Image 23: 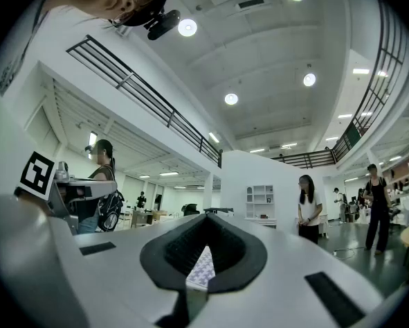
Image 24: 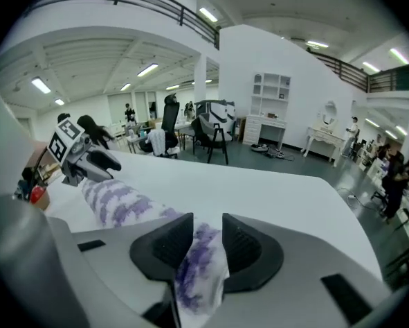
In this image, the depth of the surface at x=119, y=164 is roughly 0.8 feet.
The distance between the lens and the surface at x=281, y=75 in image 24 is 5.8 feet.
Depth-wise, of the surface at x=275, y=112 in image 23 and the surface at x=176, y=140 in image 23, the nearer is the surface at x=176, y=140 in image 23.
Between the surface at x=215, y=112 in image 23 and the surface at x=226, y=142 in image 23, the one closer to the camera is the surface at x=215, y=112 in image 23.
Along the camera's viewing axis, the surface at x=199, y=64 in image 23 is 10.7 feet out.
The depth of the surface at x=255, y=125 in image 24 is 7.8 feet.
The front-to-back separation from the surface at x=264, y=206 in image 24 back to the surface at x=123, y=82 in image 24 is 10.6 feet.
